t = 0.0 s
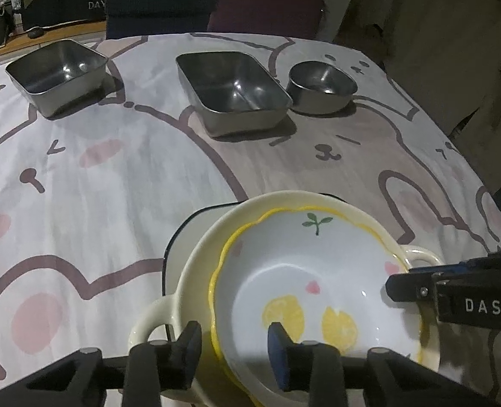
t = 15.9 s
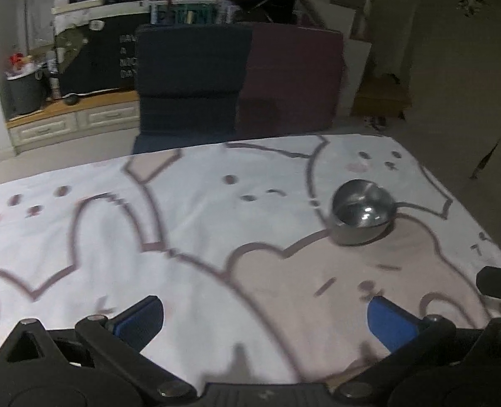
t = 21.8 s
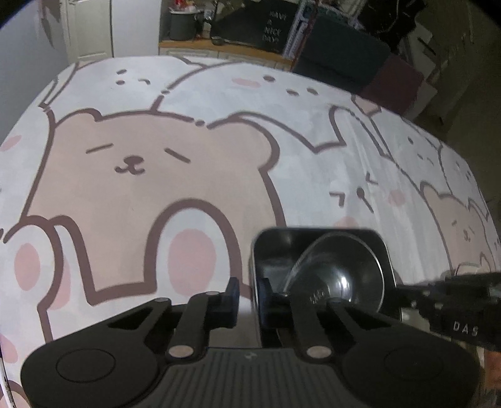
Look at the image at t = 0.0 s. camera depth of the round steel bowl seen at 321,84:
45.6cm
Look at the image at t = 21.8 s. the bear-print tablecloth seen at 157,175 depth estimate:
23.2cm
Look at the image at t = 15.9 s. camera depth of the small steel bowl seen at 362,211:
43.4cm
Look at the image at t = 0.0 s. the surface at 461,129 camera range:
211.5cm
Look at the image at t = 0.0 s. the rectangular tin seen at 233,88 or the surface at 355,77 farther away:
the surface at 355,77
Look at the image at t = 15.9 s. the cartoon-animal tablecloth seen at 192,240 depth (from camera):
37.2cm
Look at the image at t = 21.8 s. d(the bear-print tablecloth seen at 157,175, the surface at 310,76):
107.2cm
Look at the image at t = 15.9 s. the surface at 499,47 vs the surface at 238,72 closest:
the surface at 238,72
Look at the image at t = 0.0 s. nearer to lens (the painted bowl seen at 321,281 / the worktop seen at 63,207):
the painted bowl
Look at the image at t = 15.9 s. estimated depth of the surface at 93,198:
40.3cm
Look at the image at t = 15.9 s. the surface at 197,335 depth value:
28.2cm
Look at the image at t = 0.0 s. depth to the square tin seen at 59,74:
37.7cm
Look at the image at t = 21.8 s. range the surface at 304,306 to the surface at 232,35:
209.7cm
